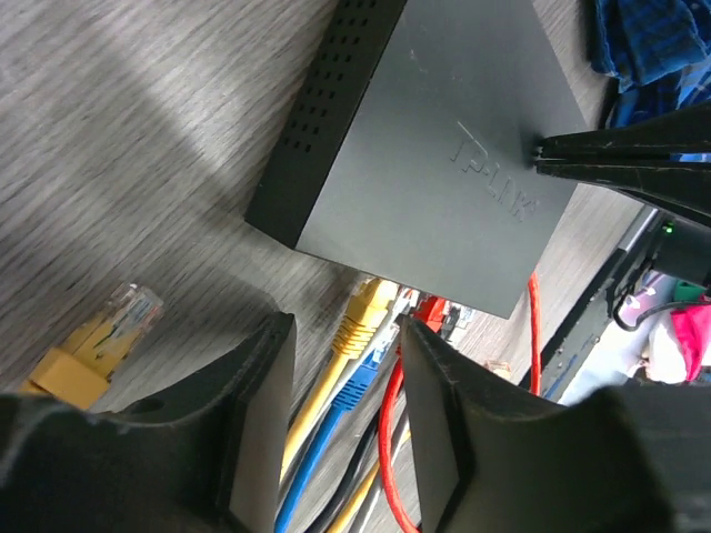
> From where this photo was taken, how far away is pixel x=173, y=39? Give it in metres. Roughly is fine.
Approximately 0.10 metres
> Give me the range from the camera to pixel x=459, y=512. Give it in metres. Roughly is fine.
Approximately 0.07 metres
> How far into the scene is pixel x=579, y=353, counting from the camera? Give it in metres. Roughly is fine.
Approximately 0.47 metres
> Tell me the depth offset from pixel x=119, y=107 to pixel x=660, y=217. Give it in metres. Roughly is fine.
Approximately 0.38 metres
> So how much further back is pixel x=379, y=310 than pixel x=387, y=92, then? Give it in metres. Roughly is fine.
Approximately 0.05 metres
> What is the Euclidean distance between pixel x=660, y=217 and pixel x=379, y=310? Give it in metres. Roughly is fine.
Approximately 0.46 metres
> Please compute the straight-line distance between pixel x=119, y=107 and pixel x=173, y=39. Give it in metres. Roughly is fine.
Approximately 0.02 metres
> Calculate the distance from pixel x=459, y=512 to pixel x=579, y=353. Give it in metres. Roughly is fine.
Approximately 0.46 metres
